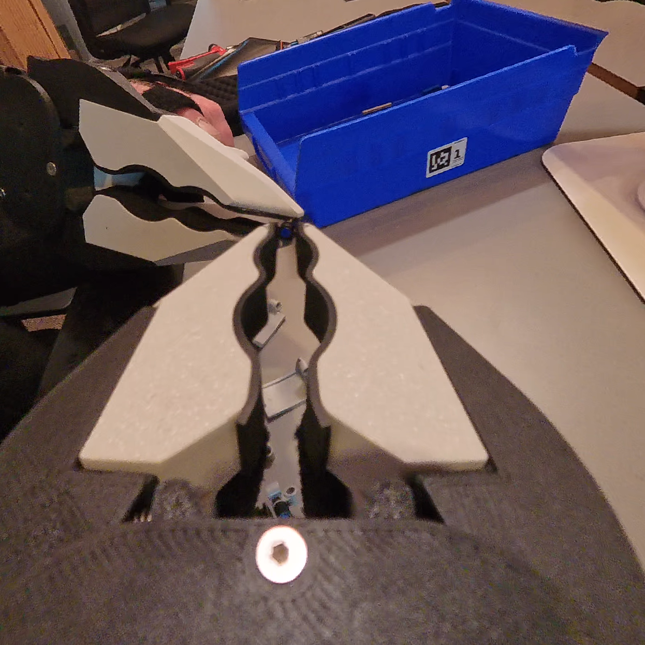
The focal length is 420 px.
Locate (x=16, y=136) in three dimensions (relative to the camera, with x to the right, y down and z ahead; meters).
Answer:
(-0.138, -0.085, 0.166)

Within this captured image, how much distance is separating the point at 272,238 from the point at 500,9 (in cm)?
47.5

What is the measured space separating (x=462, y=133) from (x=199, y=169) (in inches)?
11.91

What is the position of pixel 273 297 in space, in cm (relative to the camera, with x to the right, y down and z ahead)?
(-4.3, -2.5, 34.9)

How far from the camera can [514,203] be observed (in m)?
0.380

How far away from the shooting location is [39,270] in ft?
1.151

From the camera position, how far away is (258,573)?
0.052m

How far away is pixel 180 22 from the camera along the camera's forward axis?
1.961 metres

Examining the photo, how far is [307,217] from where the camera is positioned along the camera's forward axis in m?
0.378

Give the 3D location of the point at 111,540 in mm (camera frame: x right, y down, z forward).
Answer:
(-26, 26, 52)

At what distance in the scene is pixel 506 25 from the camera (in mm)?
420

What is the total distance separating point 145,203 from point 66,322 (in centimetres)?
21.8

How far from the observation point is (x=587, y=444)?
0.255 meters

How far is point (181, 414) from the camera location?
7.1 centimetres

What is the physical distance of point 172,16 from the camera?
2.042 meters
